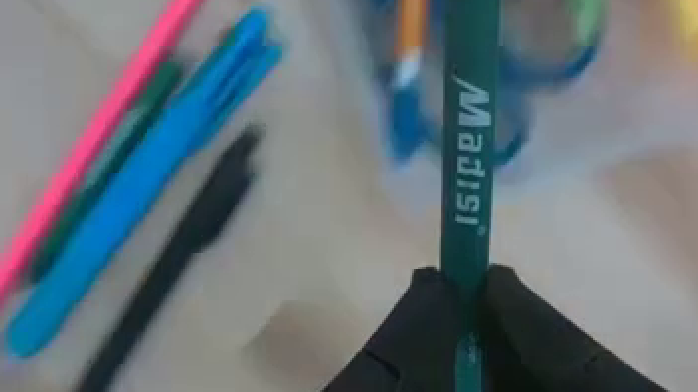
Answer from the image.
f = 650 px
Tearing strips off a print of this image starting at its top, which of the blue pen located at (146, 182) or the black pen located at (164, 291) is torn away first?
the blue pen
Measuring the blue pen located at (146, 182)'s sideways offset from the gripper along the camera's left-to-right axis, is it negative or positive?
negative
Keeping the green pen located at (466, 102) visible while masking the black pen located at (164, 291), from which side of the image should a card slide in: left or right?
left
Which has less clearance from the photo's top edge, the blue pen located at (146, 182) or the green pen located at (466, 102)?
the green pen
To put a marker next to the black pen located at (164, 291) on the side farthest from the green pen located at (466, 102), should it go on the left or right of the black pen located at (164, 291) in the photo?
left
